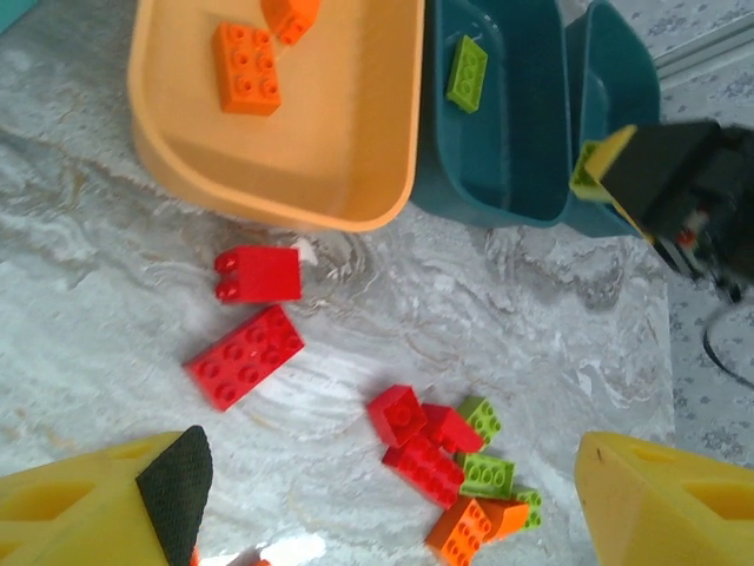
Approaching the green brick at <469, 61> to sweep it over to the orange brick at <289, 18>: come at it from the left or right, in camera terms?
Right.
If the picture were reflected across its vertical centre line, is the green brick at <469, 61> then to the right or left of the orange brick at <289, 18>?
Left.
Should a centred tool travel towards or away from the left side of the frame to grab the orange lego at <242, 47>?
Towards.
